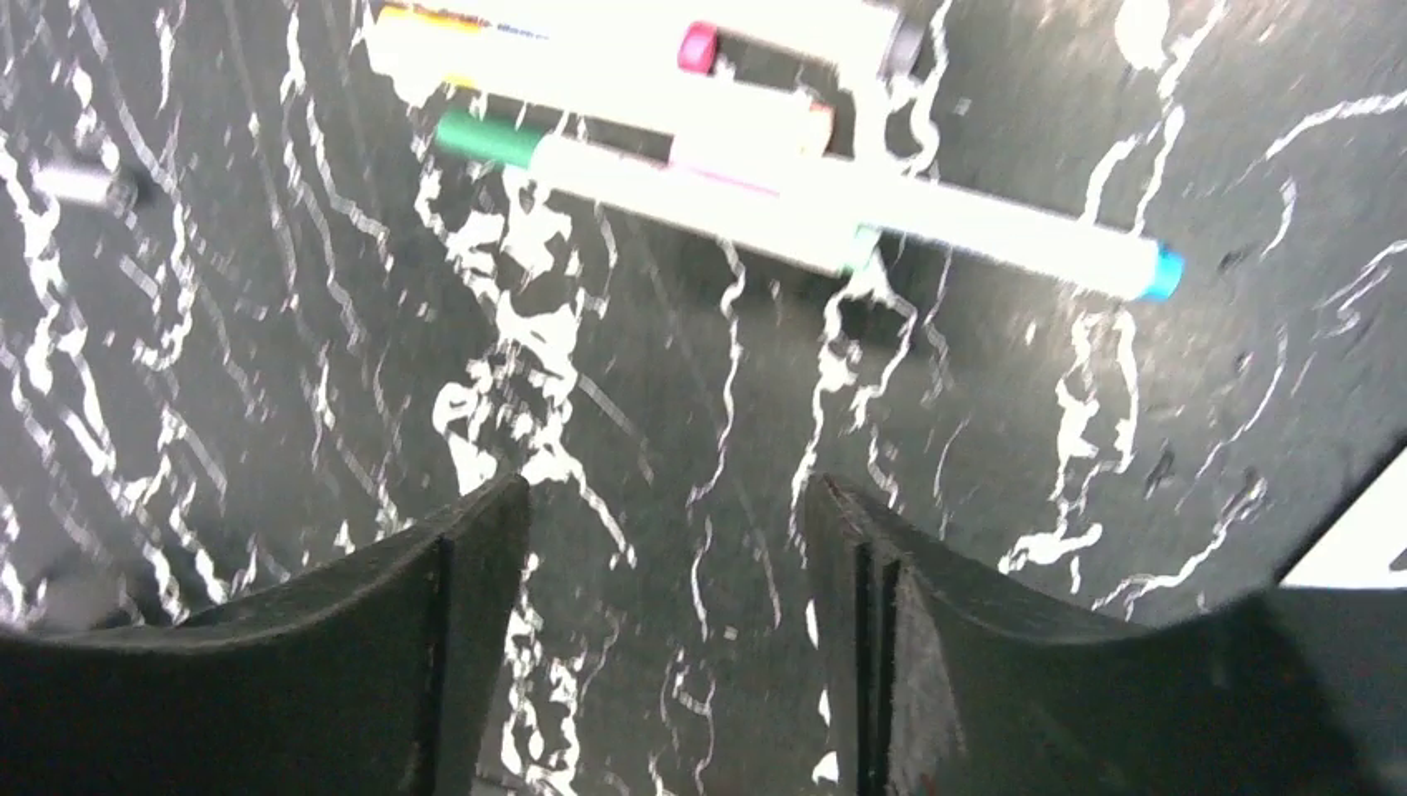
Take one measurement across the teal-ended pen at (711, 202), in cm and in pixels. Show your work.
Physical span ≈ 12.2 cm
Endpoints: (443, 118), (872, 253)
Apparent span = √((872 − 443)² + (253 − 118)²) = 450 px
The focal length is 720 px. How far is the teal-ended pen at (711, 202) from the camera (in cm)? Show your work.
Distance from the camera = focal length × physical span ÷ apparent span = 720 × 12.2 ÷ 450 = 19.5 cm
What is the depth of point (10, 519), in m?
0.381
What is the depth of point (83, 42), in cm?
23.1
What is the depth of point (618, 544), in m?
0.258
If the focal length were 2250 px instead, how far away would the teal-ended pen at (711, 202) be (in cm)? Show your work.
Distance from the camera = focal length × physical span ÷ apparent span = 2250 × 12.2 ÷ 450 = 61.0 cm
